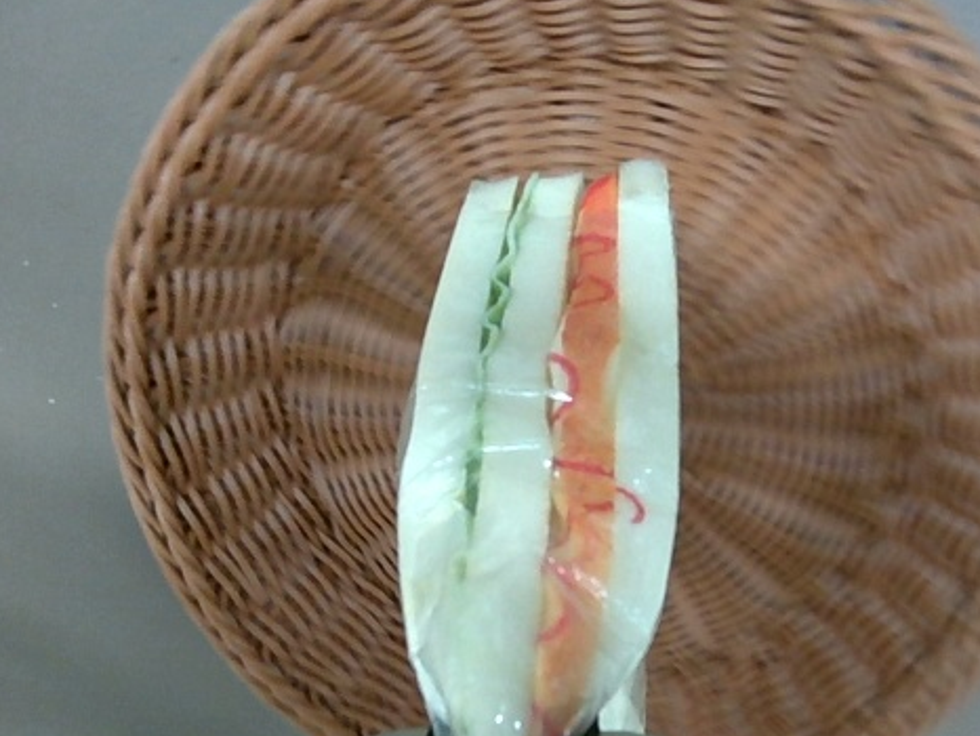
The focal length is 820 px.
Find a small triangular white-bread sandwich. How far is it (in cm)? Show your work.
Location: (539, 463)
Edge pixels: (400, 488), (676, 488)
Size in the image = 676 - 400 = 276 px
Physical size ≈ 4.8 cm
Distance = focal length * physical size / size in the image = 820 * 4.8 / 276 = 14.3 cm
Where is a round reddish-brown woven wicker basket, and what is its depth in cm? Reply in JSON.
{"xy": [890, 348], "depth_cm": 26.2}
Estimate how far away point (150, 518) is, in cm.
26.5
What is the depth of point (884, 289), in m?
0.256
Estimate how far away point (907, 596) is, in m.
0.265
